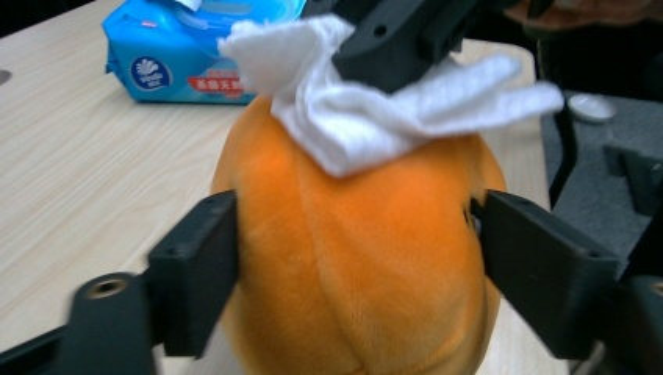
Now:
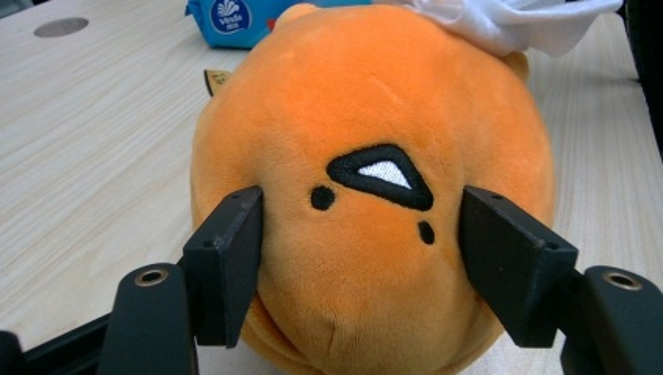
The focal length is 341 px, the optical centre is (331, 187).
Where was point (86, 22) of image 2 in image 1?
[10, 75]
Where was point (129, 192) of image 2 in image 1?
[31, 274]
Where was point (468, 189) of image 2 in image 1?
on the gripper
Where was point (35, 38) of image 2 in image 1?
out of view
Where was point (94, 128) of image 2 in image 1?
[3, 201]
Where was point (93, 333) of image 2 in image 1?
on the gripper
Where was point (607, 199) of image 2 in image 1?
hidden
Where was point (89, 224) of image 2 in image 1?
out of view
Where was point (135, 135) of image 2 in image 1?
[47, 206]
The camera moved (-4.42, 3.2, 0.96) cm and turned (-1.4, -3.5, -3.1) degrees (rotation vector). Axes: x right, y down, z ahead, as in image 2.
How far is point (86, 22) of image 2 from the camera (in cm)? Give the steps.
Same point in image 1: (10, 75)
Lens distortion: small
With the camera's turn undone = (10, 75) rotated by (1.4, 3.5, 3.1) degrees = (51, 56)
Parallax in x = 51 - 86 = -35 px
Pixels from centre = 51 - 331 = -280 px
Depth = (focal length * move right - pixels from centre * move ahead) / parallax = (341 * (-4.42) - (-280) * 0.96) / (-35) = (-1507.22 - (-268.8)) / (-35) = -1238.42 / (-35) = 35.4 cm
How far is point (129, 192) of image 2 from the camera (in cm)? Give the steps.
Same point in image 1: (31, 274)
Lens distortion: small
With the camera's turn undone = (31, 274) rotated by (1.4, 3.5, 3.1) degrees = (64, 246)
Parallax in x = 64 - 129 = -65 px
Pixels from centre = 64 - 331 = -267 px
Depth = (focal length * move right - pixels from centre * move ahead) / parallax = (341 * (-4.42) - (-267) * 0.96) / (-65) = (-1507.22 - (-256.32)) / (-65) = -1250.9 / (-65) = 19.2 cm
